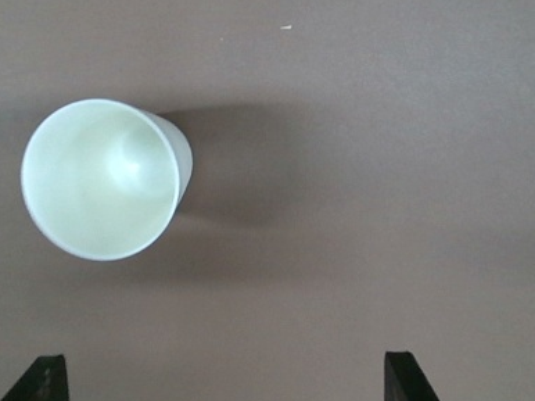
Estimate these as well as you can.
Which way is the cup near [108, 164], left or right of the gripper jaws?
left
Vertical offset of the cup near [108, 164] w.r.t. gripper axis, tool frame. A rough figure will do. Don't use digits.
up by four centimetres
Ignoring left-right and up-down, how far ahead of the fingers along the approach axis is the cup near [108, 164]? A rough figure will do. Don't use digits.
seventeen centimetres
